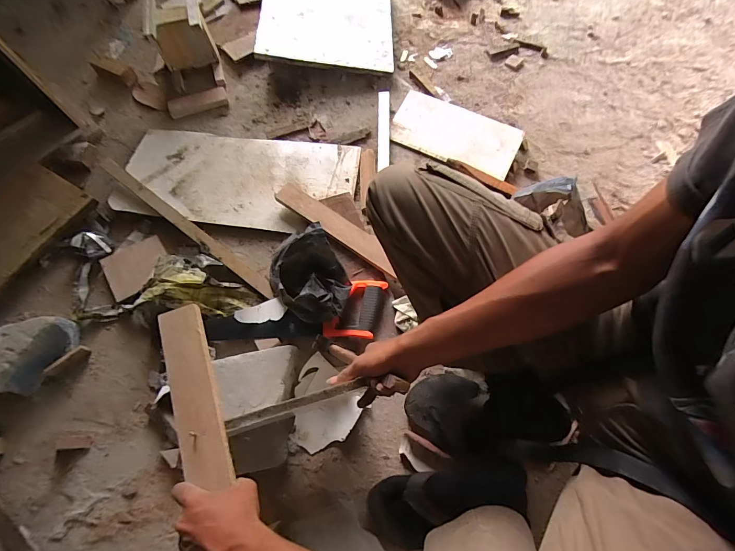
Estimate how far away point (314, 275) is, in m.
0.608
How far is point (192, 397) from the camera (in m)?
0.465
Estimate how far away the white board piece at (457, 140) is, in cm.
93.9
